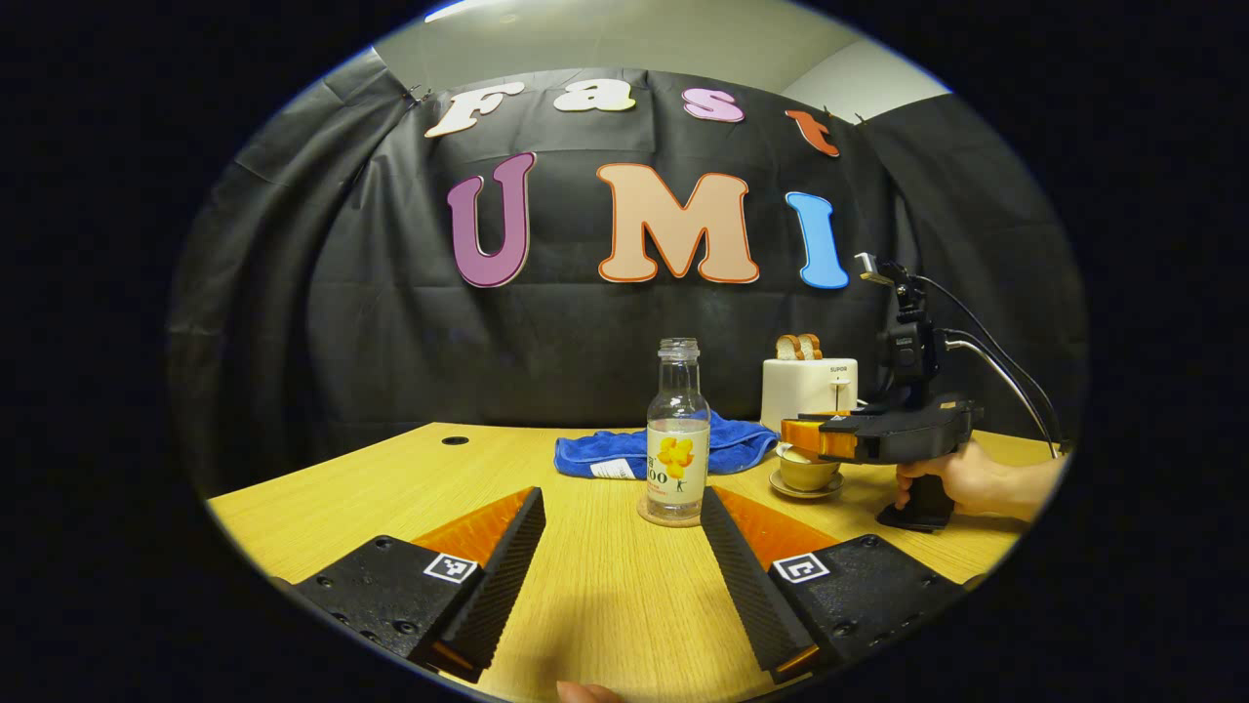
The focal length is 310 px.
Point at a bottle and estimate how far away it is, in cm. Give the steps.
Pixel: (678, 413)
Edge pixels: (647, 429), (708, 429)
Size in pixels = 708 - 647 = 61 px
Actual size ≈ 5.6 cm
Depth = focal length × actual size / size in pixels = 310 × 5.6 / 61 = 28.5 cm
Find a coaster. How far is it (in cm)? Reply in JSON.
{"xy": [691, 520], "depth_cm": 26.7}
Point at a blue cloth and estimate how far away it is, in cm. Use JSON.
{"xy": [744, 440], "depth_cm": 43.4}
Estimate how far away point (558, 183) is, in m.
0.568
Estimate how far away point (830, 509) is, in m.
0.241
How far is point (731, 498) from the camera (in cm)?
12.6
